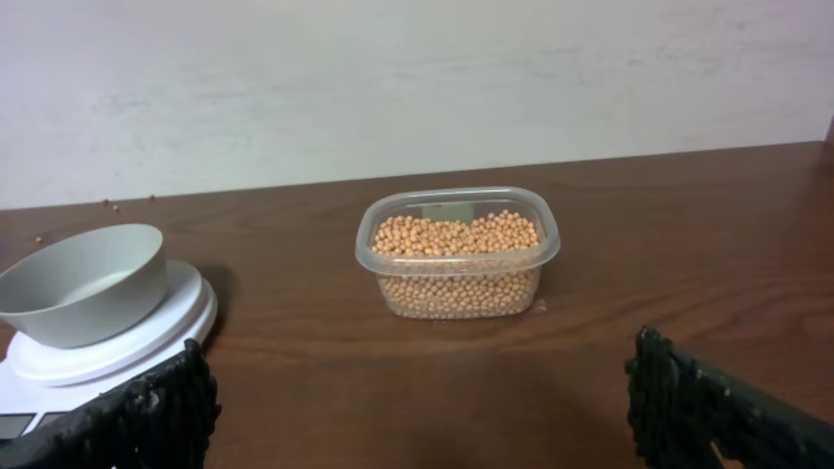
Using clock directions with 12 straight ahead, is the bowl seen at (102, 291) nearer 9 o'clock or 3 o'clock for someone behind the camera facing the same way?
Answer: 9 o'clock
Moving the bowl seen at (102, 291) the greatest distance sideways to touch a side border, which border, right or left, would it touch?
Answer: right
